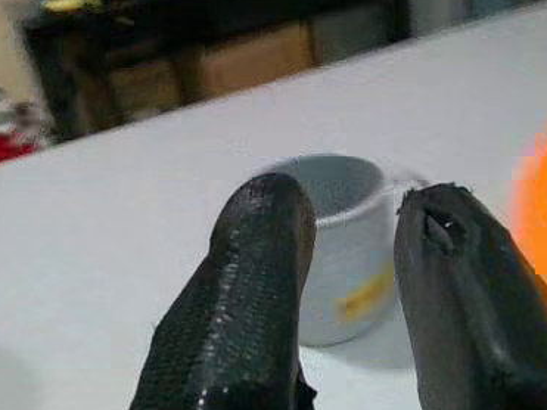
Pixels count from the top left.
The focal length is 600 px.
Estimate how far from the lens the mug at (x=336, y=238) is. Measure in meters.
0.296 meters
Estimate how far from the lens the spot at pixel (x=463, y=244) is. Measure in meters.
0.075 meters
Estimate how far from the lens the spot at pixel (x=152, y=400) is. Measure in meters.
0.061 meters
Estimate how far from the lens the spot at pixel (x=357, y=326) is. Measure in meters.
0.335 meters
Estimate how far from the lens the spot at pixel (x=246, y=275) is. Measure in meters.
0.070 meters
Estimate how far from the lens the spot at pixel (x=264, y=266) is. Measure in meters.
0.072 meters
